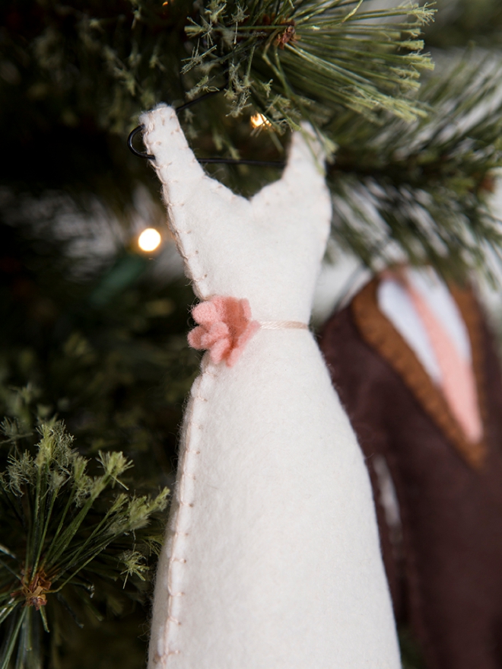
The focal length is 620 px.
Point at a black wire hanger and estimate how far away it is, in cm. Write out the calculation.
Pixel: (200, 160)
Edge pixels: (133, 130), (284, 162)
Apparent size = sqrt((284 - 133)^2 + (162 - 130)^2) = 154 px
True size ≈ 3.0 cm
Distance from the camera = focal length * true size / apparent size = 620 * 3.0 / 154 = 12.1 cm
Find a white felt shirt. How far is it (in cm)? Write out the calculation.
Pixel: (412, 319)
Edge pixels: (389, 278), (468, 361)
Apparent size = sqrt((468 - 389)^2 + (361 - 278)^2) = 115 px
True size ≈ 3.3 cm
Distance from the camera = focal length * true size / apparent size = 620 * 3.3 / 115 = 17.8 cm
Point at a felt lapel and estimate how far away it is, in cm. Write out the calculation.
Pixel: (414, 367)
Edge pixels: (367, 284), (486, 453)
Apparent size = sqrt((486 - 367)^2 + (453 - 284)^2) = 207 px
True size ≈ 5.7 cm
Distance from the camera = focal length * true size / apparent size = 620 * 5.7 / 207 = 17.1 cm
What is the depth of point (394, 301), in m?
0.177
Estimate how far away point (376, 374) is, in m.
0.170
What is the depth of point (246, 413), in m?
0.110
